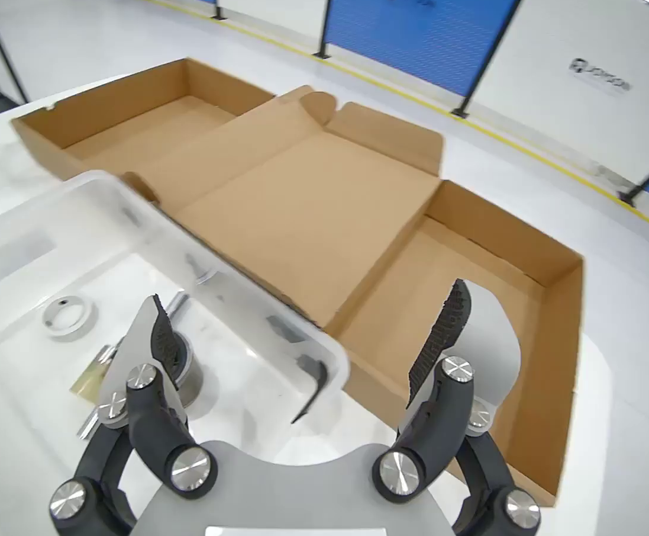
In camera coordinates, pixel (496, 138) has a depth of 238.6 cm.
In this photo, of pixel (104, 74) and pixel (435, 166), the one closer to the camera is pixel (435, 166).
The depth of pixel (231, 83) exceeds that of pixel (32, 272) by 25.2 cm.
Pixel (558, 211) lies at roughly 190.0 cm from the camera.
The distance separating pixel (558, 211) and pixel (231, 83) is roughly 217.8 cm.
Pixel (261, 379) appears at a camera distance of 26.7 cm.
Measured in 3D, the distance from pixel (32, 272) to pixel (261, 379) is 25.2 cm.
